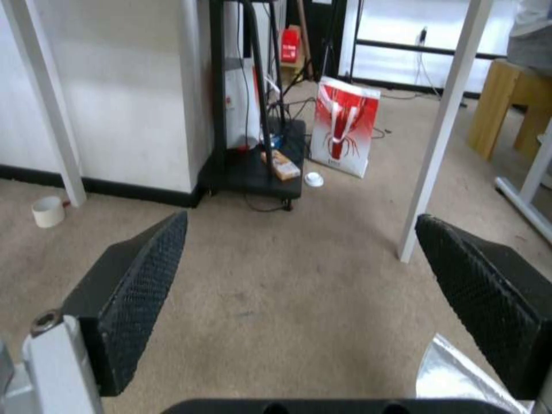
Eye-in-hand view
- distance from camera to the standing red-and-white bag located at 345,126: 1323 millimeters.
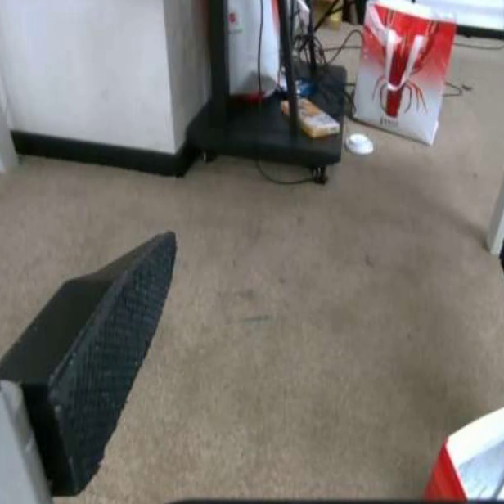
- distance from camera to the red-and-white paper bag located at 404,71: 1272 millimeters.
